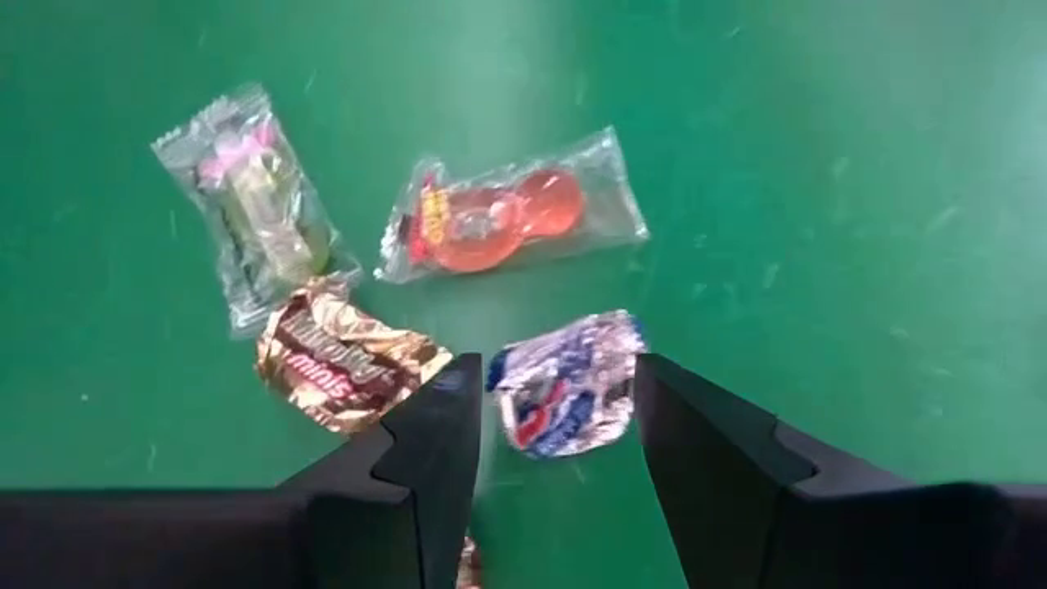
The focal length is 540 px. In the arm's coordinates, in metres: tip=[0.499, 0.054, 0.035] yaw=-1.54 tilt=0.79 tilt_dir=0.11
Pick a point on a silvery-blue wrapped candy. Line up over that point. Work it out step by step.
Silvery-blue wrapped candy: at (566, 382)
Where the gripper would land: (572, 404)
Offset right in the picture ≈ -0.001 m
Offset up in the picture ≈ 0.006 m
Picture right, in the arm's axes = (cos(yaw), sin(yaw)) = (cos(-1.54), sin(-1.54)) = (0.031, -1.000)
Picture up, in the arm's axes = (-sin(yaw), cos(yaw)) = (1.000, 0.031)
Move = offset right × picture right + offset up × picture up = -0.001 × (0.031, -1.000) + 0.006 × (1.000, 0.031) = (0.006, 0.001) m
Target = tip + move = (0.499, 0.054) + (0.006, 0.001) = (0.505, 0.055) m
Length of the move = √(0.006² + 0.001²) = 0.006 m
Lined up before moving (within 0.02 m)? 0.006 < 0.02, so yes
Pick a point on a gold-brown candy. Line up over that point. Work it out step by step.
Gold-brown candy: at (341, 357)
Where the gripper would land: (572, 404)
Offset right in the picture ≈ -0.056 m
Offset up in the picture ≈ 0.012 m
Picture right, in the arm's axes = (cos(yaw), sin(yaw)) = (cos(-1.54), sin(-1.54)) = (0.031, -1.000)
Picture up, in the arm's axes = (-sin(yaw), cos(yaw)) = (1.000, 0.031)
Move = offset right × picture right + offset up × picture up = -0.056 × (0.031, -1.000) + 0.012 × (1.000, 0.031) = (0.010, 0.056) m
Target = tip + move = (0.499, 0.054) + (0.010, 0.056) = (0.509, 0.110) m
Length of the move = √(0.010² + 0.056²) = 0.057 m
Lined up before moving (within 0.02 m)? 0.057 ≥ 0.02, so no
